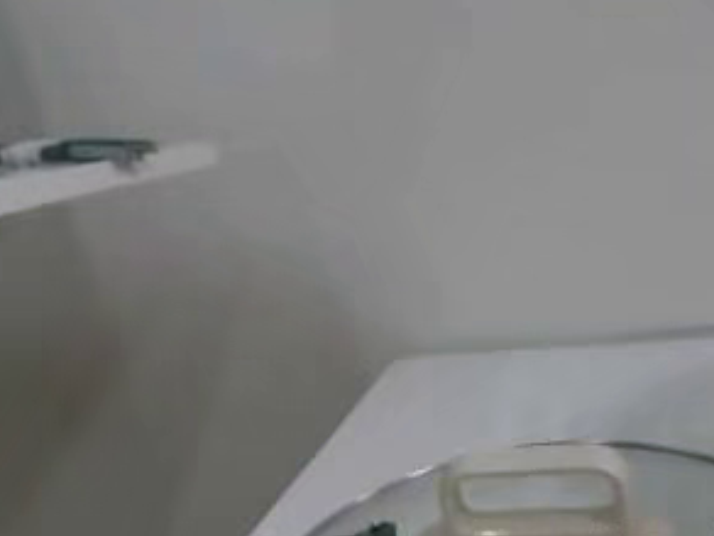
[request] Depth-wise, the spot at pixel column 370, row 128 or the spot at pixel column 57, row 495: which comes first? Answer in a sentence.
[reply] The nearer one is the spot at pixel column 370, row 128.
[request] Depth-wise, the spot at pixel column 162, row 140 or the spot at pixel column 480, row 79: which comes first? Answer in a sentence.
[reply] The nearer one is the spot at pixel column 480, row 79.
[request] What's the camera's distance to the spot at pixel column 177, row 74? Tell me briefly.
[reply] Around 743 millimeters.
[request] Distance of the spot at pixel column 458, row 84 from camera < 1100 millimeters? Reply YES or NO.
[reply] YES
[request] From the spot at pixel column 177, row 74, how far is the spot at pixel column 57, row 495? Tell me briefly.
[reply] Somewhere around 456 millimeters.
